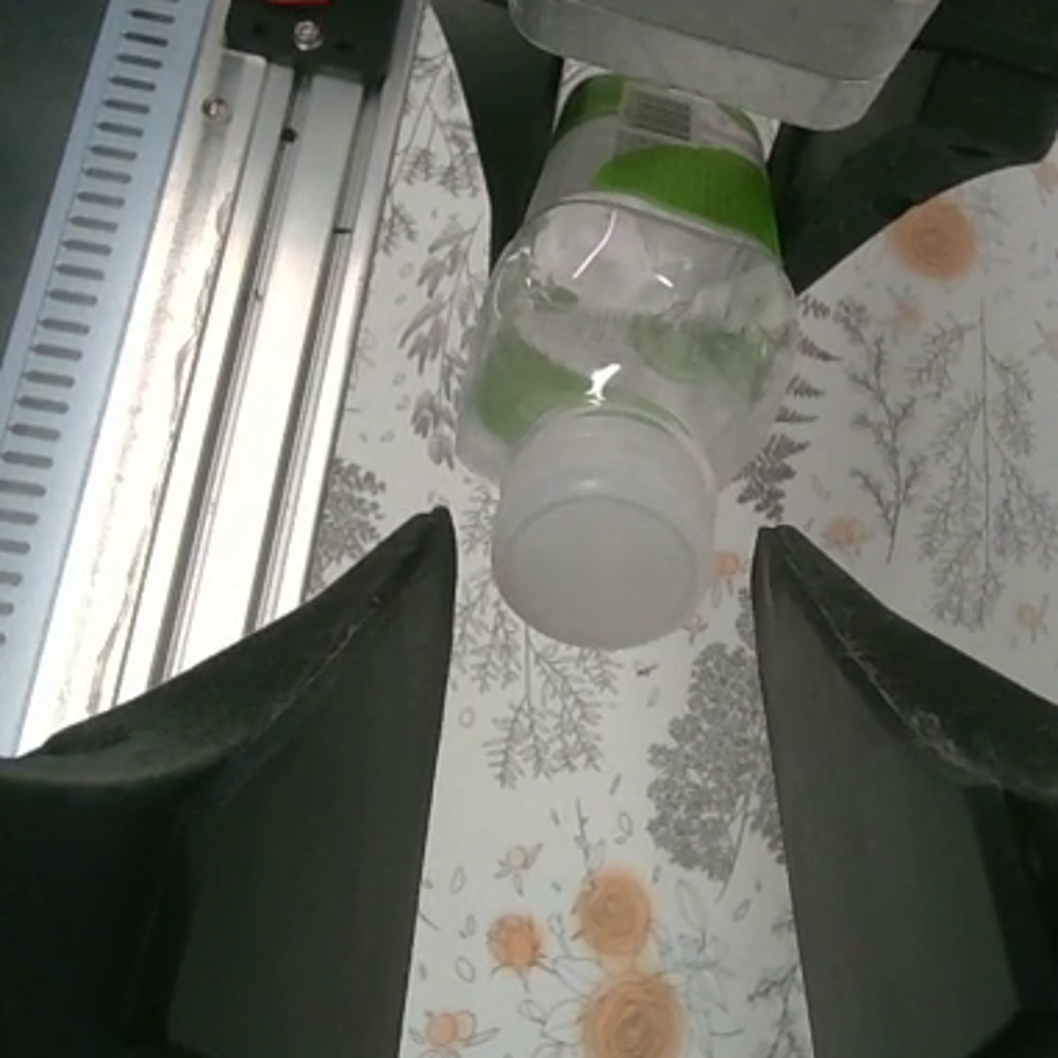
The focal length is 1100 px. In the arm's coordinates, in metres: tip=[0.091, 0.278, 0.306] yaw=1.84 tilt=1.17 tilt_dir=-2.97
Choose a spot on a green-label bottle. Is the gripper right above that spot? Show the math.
Green-label bottle: pixel (623, 301)
Spot straight below the gripper: (598, 550)
Error right in the image ≈ 0.007 m
Error up in the image ≈ 0.045 m
Image right, in the arm's axes = (cos(yaw), sin(yaw)) = (cos(1.84), sin(1.84)) = (-0.266, 0.964)
Image up, in the arm's axes = (-sin(yaw), cos(yaw)) = (-0.964, -0.266)
Move = error right × image right + error up × image up = 0.007 × (-0.266, 0.964) + 0.045 × (-0.964, -0.266) = (-0.045, -0.005) m
Target = tip + move = (0.091, 0.278) + (-0.045, -0.005) = (0.046, 0.273) m
Length of the move = √((-0.045)² + (-0.005)²) = 0.045 m
Lined up (within 0.02 m)? 0.045 ≥ 0.02, so no
